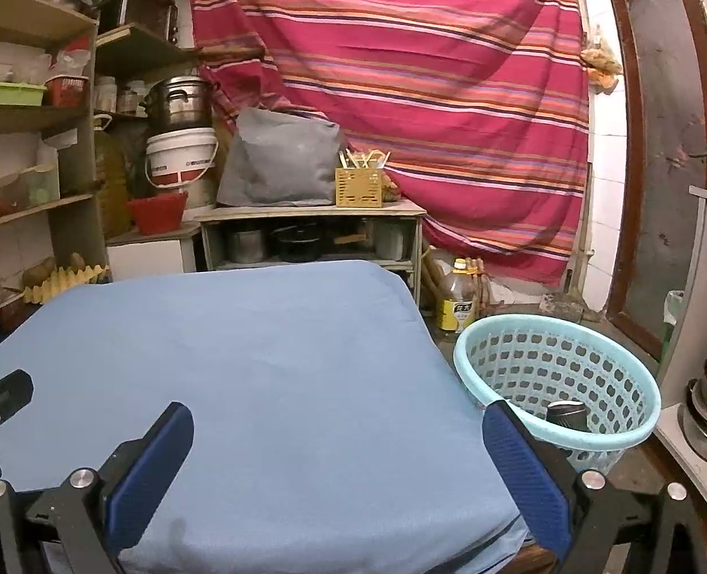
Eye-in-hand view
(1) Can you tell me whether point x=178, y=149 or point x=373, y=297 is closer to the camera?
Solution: point x=373, y=297
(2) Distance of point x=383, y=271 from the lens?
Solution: roughly 706 mm
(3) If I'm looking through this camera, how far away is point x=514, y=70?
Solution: roughly 1281 mm
